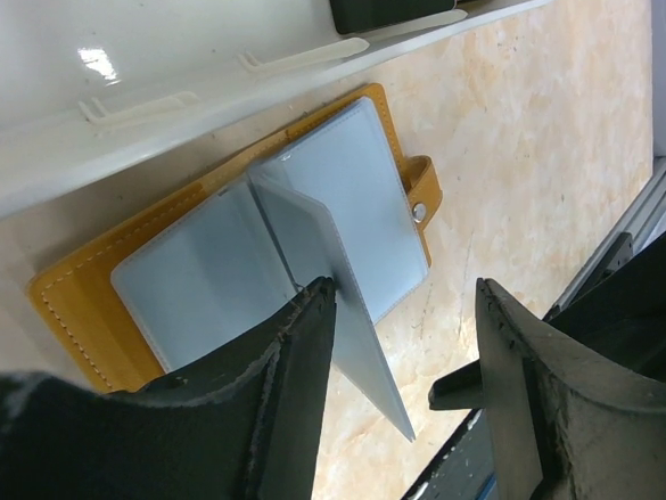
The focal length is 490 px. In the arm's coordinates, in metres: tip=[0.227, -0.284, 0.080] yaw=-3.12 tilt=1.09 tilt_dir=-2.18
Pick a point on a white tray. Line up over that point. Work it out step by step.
White tray: pixel (82, 70)
Going straight down, the gripper lands at: (286, 270)
Error right in the picture ≈ -0.066 m
Error up in the picture ≈ 0.064 m
Picture right, in the arm's axes = (cos(yaw), sin(yaw)) = (cos(-3.12), sin(-3.12)) = (-1.000, -0.022)
Picture up, in the arm's axes = (-sin(yaw), cos(yaw)) = (0.022, -1.000)
Move = error right * picture right + error up * picture up = -0.066 * (-1.000, -0.022) + 0.064 * (0.022, -1.000) = (0.067, -0.063) m
Target = tip + move = (0.227, -0.284) + (0.067, -0.063) = (0.294, -0.347) m
Length of the move = sqrt(0.067^2 + (-0.063)^2) = 0.092 m
Lined up before the move (within 0.02 m)? 0.092 >= 0.02, so no
